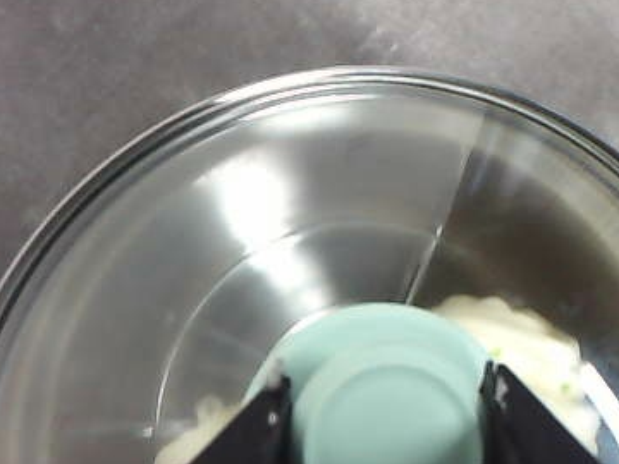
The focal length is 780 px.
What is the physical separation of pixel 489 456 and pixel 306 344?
0.031m

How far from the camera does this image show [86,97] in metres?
0.321

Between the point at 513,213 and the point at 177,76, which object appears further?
the point at 177,76

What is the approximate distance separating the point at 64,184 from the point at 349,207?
0.171 metres

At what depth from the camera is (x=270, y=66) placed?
0.323 meters

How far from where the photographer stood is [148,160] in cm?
16.1

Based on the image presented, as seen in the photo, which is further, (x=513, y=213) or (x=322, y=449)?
(x=513, y=213)

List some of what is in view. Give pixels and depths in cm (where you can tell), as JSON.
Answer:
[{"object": "glass lid", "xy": [172, 315]}, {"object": "knob", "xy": [389, 457], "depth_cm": 10.5}]

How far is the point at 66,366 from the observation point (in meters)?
0.164

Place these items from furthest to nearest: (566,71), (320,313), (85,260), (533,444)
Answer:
(566,71) > (320,313) > (85,260) > (533,444)

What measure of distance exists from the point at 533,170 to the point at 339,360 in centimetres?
7.9

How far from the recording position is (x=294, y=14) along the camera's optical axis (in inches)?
12.84

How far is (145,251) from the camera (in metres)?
0.168

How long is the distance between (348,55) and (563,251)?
179mm

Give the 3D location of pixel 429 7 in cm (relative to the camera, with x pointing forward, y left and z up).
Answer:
(32.6, -5.1, 9.5)

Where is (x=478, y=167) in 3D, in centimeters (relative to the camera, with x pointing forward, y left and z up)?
(17.1, -3.8, 1.4)

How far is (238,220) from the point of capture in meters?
0.176

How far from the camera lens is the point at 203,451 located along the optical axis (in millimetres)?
98
